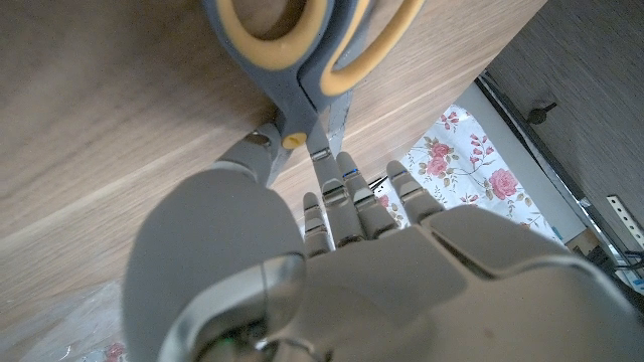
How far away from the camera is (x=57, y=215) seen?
4.66 inches

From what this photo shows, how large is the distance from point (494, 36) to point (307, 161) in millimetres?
210

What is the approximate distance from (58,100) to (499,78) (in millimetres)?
1839

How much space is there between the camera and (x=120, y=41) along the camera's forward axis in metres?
0.068

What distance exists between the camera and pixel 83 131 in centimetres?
8.6

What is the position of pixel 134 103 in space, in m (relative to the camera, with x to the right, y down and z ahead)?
(-0.071, -0.030, 0.087)

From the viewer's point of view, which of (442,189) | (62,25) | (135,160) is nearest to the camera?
(62,25)

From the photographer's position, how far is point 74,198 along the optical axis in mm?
114

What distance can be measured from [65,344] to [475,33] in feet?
1.718

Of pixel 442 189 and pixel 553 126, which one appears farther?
pixel 553 126

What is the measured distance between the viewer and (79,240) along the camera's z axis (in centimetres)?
14.9

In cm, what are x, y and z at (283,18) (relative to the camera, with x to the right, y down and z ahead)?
(-1.3, -6.0, 8.7)

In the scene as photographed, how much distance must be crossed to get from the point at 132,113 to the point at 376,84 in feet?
0.507

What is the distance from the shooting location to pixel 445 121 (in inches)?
28.05

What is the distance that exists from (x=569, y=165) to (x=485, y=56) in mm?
1612

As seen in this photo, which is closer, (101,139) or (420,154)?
(101,139)

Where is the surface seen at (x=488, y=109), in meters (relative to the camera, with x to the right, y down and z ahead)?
(1.113, -0.465, 1.450)

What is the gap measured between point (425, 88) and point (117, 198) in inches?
10.71

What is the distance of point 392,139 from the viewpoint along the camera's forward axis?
340mm

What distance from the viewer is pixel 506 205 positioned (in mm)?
662

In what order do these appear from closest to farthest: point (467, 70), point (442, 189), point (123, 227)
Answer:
point (123, 227) → point (467, 70) → point (442, 189)

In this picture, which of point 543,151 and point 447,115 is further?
point 543,151

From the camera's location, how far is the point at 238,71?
0.099 metres
